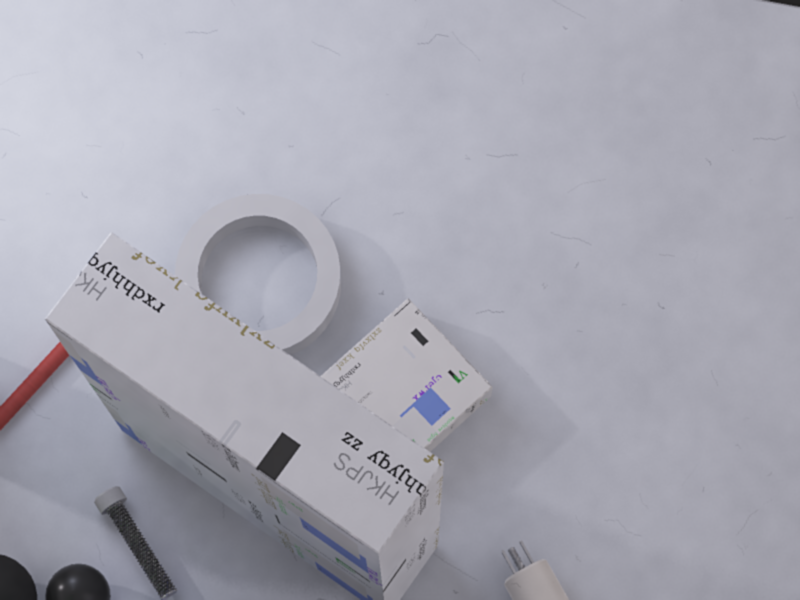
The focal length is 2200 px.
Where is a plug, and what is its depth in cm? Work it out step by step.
Location: (532, 579)
Opposite edges: (507, 590), (549, 567)
Span in the image = √((549 − 507)² + (590 − 567)²) = 48 px
True span ≈ 2.9 cm
Depth = focal length × true span ÷ span in the image = 2200 × 2.9 ÷ 48 = 132.9 cm
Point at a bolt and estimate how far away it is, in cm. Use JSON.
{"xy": [134, 539], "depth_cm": 136.2}
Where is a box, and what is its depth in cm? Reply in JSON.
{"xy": [252, 423], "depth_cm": 108.5}
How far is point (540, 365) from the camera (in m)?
1.402
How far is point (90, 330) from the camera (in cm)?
109.7
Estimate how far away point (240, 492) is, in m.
1.245
